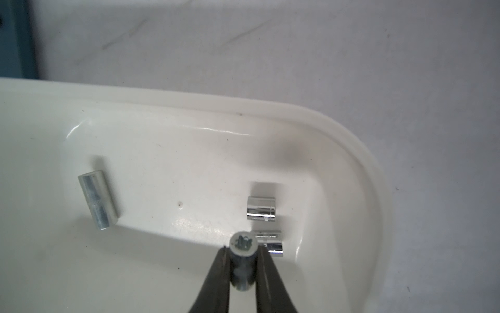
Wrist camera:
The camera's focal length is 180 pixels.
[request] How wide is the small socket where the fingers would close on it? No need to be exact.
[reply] about 12 millimeters
